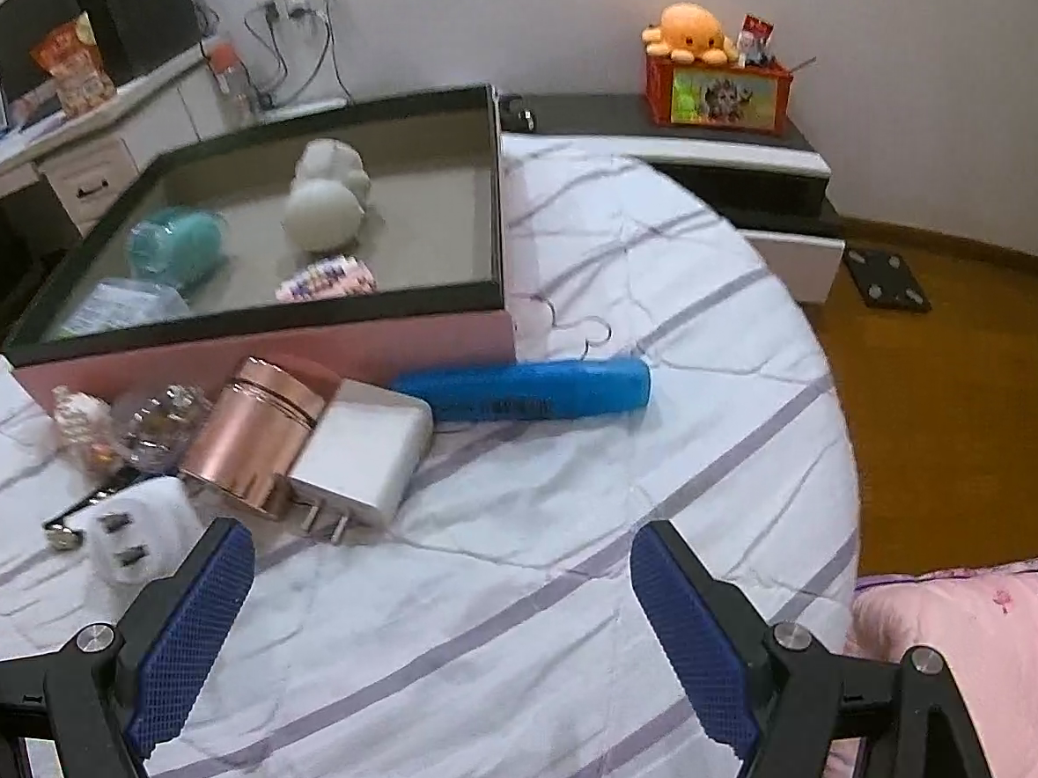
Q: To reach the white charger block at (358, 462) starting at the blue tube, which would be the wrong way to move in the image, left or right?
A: Right.
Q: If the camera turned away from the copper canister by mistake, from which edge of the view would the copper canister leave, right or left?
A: Left.
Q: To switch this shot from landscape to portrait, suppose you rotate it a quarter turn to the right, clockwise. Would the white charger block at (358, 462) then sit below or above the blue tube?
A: Above.
